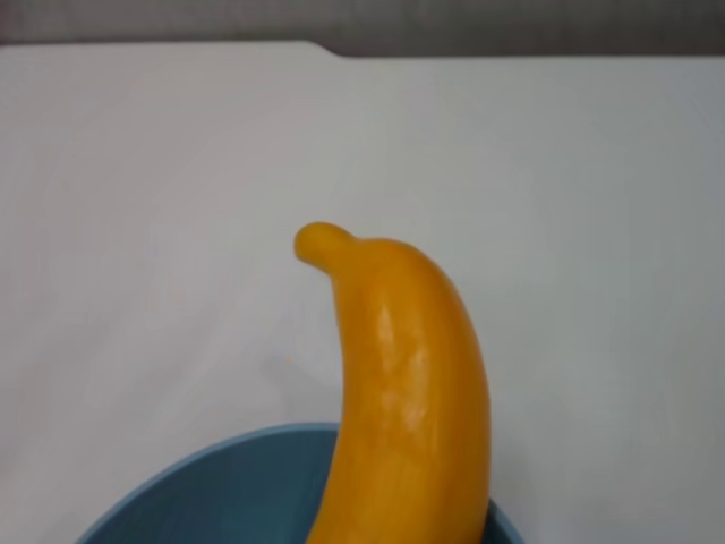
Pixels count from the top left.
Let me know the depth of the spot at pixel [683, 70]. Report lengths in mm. around 408 mm
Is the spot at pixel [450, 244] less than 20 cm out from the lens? no
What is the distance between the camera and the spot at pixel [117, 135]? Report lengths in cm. around 53.3 cm
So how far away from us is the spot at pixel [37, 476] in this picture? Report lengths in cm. around 32.6 cm
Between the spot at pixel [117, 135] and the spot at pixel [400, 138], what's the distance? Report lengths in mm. around 235 mm
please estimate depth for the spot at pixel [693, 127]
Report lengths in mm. around 375 mm
